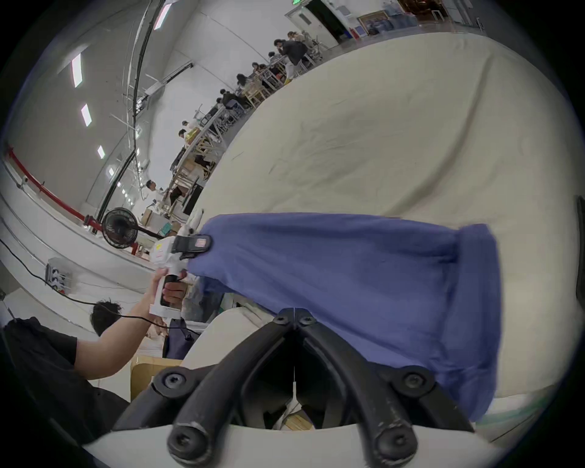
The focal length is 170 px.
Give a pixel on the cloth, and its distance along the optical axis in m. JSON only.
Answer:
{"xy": [348, 285], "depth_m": 0.193}

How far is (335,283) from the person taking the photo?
20.4cm

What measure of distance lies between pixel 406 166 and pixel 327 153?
0.18 metres

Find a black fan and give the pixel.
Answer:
(120, 228)

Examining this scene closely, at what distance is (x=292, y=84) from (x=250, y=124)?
1.437 ft

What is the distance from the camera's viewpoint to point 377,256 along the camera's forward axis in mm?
188

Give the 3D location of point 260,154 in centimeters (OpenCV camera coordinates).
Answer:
(-11.8, -30.0, 60.1)

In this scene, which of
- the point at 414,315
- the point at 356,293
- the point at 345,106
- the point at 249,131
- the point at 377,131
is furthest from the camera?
the point at 249,131

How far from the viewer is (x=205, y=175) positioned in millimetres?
3882

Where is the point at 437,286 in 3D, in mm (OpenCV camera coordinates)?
(149, 53, 133)

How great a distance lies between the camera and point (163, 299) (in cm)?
34.8

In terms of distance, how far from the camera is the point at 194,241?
36.6cm

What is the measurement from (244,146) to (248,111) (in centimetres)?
547.7

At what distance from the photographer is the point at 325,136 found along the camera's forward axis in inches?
14.98

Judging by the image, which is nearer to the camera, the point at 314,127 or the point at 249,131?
the point at 314,127

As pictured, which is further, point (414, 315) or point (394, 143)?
point (394, 143)

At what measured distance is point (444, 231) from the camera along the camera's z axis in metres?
0.13

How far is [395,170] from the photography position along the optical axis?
0.23m

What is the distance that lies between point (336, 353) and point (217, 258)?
12.17 inches
